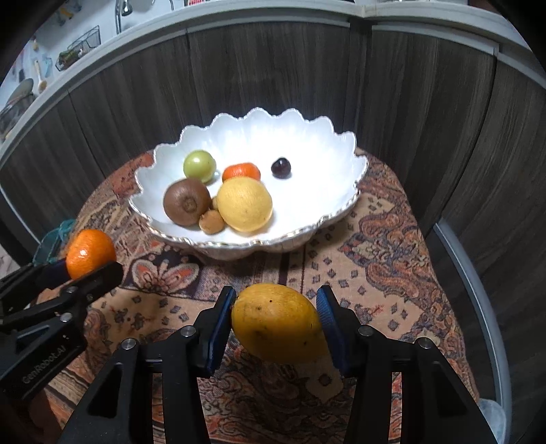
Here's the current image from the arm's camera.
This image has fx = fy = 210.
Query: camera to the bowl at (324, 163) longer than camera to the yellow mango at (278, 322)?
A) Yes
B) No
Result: A) Yes
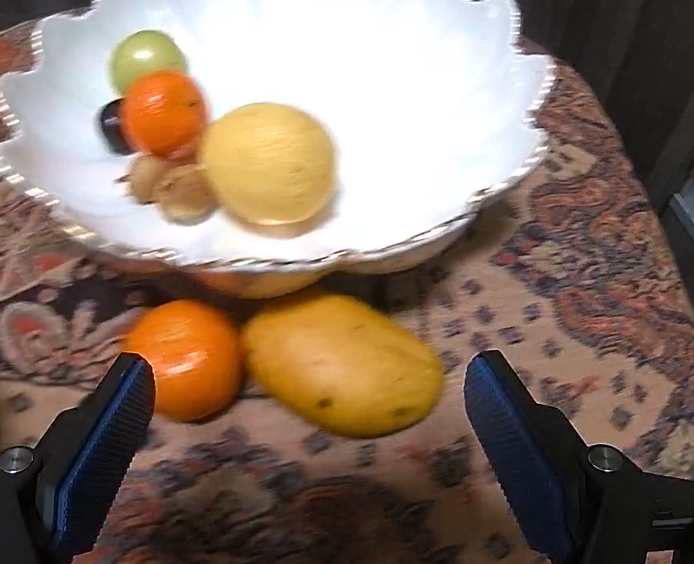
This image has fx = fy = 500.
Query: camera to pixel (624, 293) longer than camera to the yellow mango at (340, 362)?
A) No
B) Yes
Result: B) Yes
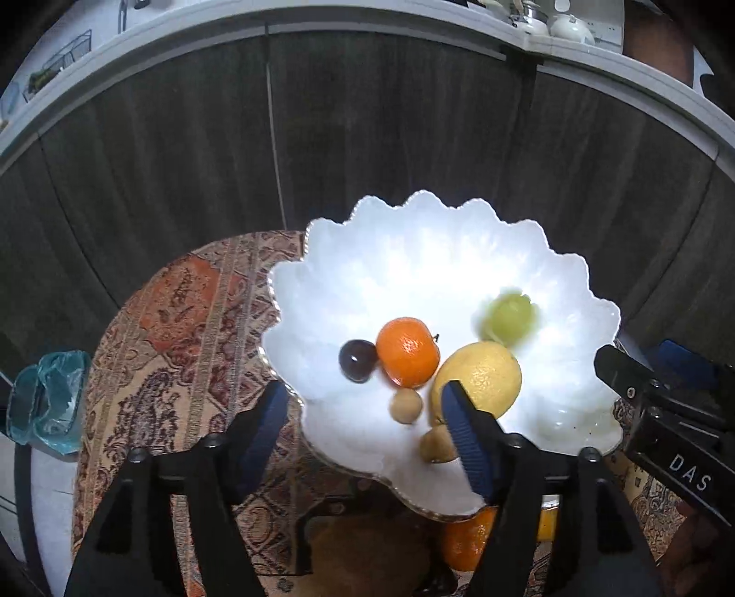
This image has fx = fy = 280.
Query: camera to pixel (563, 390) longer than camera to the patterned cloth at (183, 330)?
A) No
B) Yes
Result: A) No
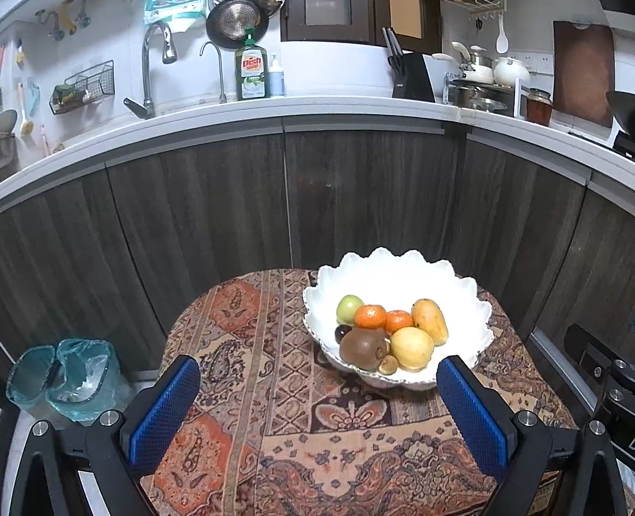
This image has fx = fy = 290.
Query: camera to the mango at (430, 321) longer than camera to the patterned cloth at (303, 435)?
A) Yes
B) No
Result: A) Yes
